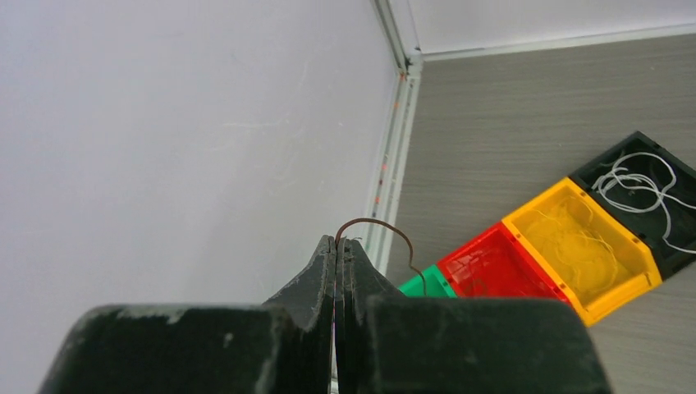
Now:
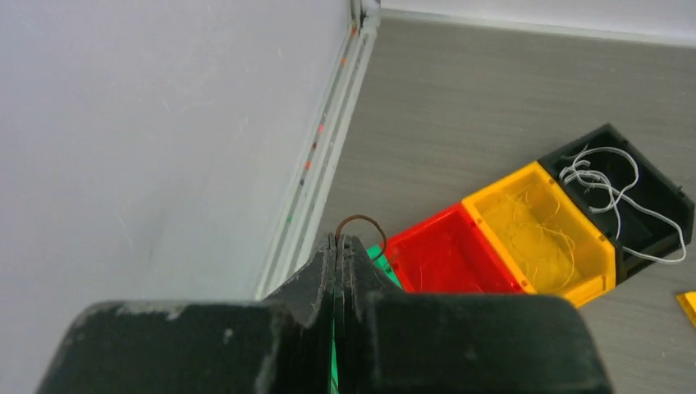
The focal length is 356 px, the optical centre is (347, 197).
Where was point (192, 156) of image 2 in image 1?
[290, 219]
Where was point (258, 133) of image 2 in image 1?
[333, 188]
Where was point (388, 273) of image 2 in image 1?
[444, 286]
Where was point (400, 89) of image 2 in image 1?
[446, 124]
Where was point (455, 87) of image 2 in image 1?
[494, 114]
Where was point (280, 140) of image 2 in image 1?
[351, 187]
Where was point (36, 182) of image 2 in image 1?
[215, 257]
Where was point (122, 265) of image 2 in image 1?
[259, 297]
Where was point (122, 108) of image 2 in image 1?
[249, 203]
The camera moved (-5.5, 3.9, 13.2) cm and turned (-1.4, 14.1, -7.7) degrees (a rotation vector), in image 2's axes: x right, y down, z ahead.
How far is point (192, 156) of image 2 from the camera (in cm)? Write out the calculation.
Same point in image 1: (290, 219)
Lens distortion: small
Corrected for the turn = (290, 219) rotated by (1.4, -14.1, 7.7) degrees = (193, 197)
Disparity in y = 197 - 156 = 41 px
Pixels from centre = 197 - 197 = 0 px
Depth = (focal length × move down - pixels from centre × move ahead) / disparity = (356 × 3.9 - 0 × 13.2) / 41 = (1388.4 - 0) / 41 = 1388.4 / 41 = 33.9 cm
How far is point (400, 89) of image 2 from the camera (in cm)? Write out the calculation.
Same point in image 1: (446, 124)
Lens distortion: small
Corrected for the turn = (446, 124) rotated by (1.4, -14.1, 7.7) degrees = (365, 126)
Disparity in y = 126 - 89 = 37 px
Pixels from centre = 126 - 197 = -71 px
Depth = (focal length × move down - pixels from centre × move ahead) / disparity = (356 × 3.9 - (-71) × 13.2) / 37 = (1388.4 - (-937.2)) / 37 = 2325.6 / 37 = 62.9 cm
